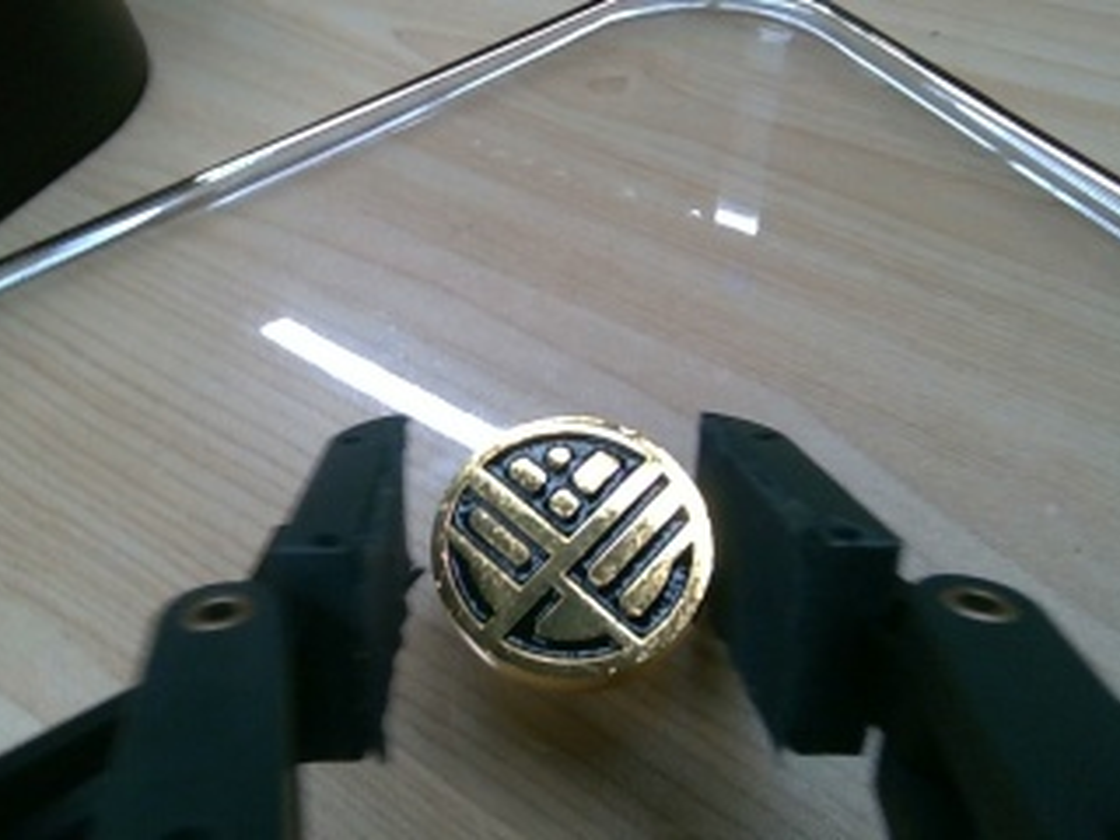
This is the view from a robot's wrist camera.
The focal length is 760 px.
1. Does a 4.8 centimetres opening suffice to grasp the round black-and-gold disc at (575,526) across its width? (Y/N)
Y
